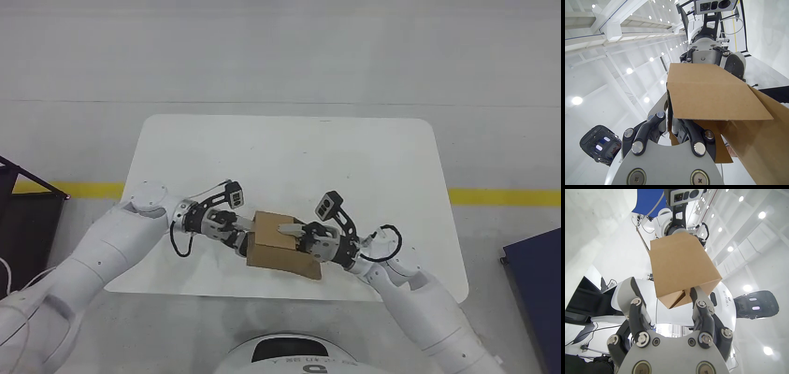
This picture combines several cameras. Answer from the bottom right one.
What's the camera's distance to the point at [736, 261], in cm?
The camera is 447.9 centimeters from the point at [736, 261].
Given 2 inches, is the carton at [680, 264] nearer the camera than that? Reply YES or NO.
NO
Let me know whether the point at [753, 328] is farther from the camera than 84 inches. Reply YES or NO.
YES
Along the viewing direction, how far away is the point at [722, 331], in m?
Around 0.070 meters.
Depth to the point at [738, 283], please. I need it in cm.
437.4 centimeters.
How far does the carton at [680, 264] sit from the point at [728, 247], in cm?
About 635.0 centimeters, straight-line.
